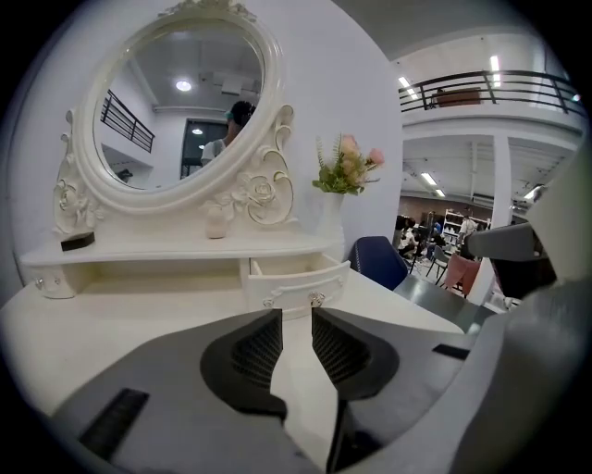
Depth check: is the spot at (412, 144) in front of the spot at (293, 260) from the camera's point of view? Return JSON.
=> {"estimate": false}
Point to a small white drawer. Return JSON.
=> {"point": [294, 282]}
